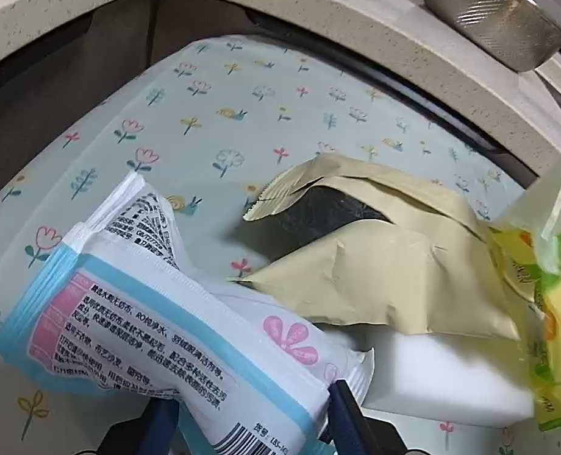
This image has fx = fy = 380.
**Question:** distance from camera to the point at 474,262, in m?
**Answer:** 0.148 m

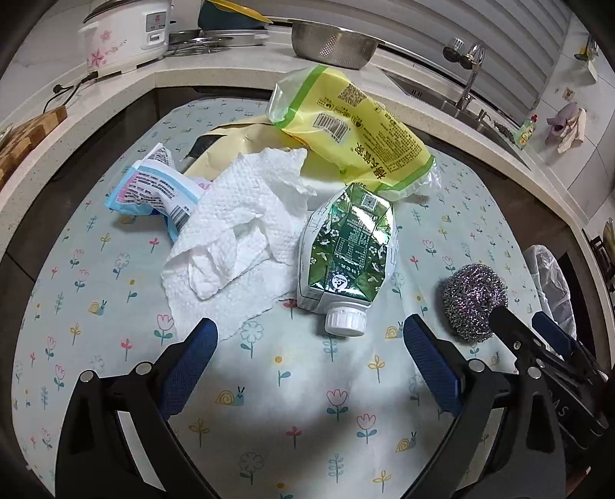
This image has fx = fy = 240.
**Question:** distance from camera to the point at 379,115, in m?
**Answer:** 0.182 m

